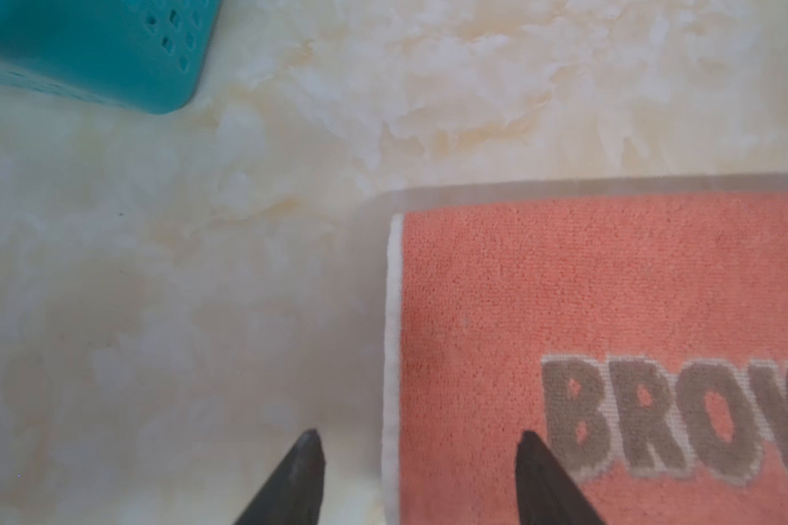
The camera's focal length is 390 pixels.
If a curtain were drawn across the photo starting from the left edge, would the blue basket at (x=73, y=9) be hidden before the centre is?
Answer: yes
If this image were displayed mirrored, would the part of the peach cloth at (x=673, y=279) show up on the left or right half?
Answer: left
